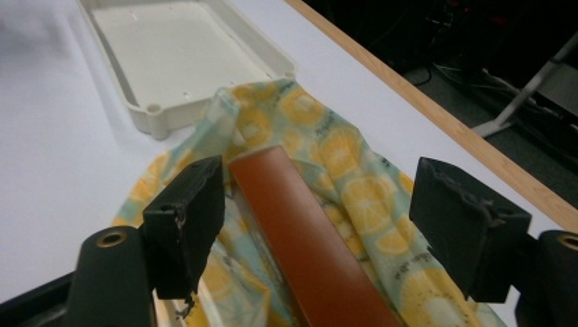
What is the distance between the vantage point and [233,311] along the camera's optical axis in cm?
19.2

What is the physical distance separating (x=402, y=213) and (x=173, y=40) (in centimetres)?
40.8

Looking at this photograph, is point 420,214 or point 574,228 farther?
point 574,228

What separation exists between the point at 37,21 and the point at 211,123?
1.304 ft

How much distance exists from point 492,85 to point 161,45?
2032 millimetres

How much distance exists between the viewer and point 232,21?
1.539ft

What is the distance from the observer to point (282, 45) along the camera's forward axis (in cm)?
48.5

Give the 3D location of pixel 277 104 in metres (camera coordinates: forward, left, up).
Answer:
(0.294, 0.011, 0.058)

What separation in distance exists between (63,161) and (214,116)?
0.17m

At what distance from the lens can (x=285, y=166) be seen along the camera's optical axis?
0.24 m

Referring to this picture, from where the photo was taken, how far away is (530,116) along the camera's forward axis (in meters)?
1.70

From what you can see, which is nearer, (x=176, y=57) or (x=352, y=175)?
(x=352, y=175)

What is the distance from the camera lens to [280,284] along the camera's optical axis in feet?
0.68

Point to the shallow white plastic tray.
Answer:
(147, 108)

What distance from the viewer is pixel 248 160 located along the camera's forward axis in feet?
0.79

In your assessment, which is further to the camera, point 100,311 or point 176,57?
point 176,57

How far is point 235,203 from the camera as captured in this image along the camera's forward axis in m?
0.28

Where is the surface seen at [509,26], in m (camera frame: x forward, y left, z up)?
(1.546, -1.161, 0.719)

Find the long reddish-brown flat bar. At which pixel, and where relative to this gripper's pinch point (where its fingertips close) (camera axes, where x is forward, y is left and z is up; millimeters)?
[306, 239], offset (90, -3, -45)
